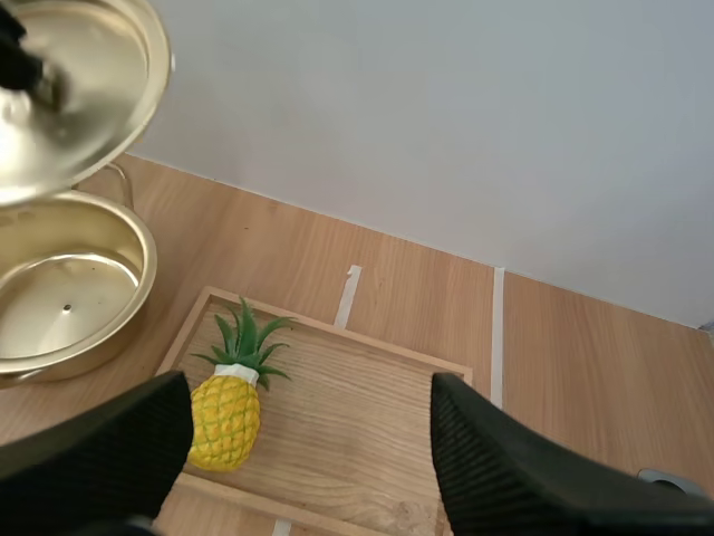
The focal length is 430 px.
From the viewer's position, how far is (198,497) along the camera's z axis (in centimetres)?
32.1

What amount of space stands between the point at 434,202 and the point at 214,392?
0.283m

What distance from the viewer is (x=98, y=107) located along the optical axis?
256 millimetres

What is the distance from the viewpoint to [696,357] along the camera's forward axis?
49.2cm

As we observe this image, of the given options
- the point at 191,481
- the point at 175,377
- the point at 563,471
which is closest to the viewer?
the point at 563,471

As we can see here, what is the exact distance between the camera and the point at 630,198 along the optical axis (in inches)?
15.67

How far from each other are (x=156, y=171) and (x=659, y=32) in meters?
0.483

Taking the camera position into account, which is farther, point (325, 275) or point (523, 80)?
point (325, 275)

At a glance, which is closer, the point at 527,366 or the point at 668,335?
the point at 527,366

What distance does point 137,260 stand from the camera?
0.374 m

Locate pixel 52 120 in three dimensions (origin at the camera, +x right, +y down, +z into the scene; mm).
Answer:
(-181, -90, 252)

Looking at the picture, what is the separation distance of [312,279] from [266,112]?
170mm

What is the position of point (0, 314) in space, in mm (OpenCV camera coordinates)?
(-303, 35, 361)

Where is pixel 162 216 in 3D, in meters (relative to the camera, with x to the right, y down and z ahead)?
(-0.211, -0.060, 0.460)

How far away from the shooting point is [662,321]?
514 mm

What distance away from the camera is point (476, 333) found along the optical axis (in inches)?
17.82

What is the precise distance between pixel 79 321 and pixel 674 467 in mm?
565

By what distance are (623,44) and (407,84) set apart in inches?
6.14

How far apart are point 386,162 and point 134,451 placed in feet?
1.236

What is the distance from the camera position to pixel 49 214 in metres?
0.361

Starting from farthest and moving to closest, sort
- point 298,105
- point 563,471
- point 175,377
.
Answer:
point 298,105 → point 175,377 → point 563,471

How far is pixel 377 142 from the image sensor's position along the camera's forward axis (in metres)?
0.411

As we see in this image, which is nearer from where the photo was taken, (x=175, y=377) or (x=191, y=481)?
(x=175, y=377)
